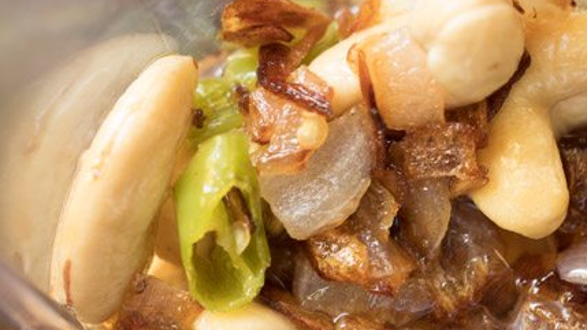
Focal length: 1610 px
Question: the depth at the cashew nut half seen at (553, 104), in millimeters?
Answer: 152mm from the camera.

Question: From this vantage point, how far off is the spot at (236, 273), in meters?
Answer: Close to 0.150m.

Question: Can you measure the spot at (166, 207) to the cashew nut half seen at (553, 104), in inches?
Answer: ~1.5in

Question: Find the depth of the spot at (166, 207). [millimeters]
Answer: It's 153mm away.

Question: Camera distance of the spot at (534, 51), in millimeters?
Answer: 150mm, roughly.

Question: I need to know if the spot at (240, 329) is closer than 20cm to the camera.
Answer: Yes

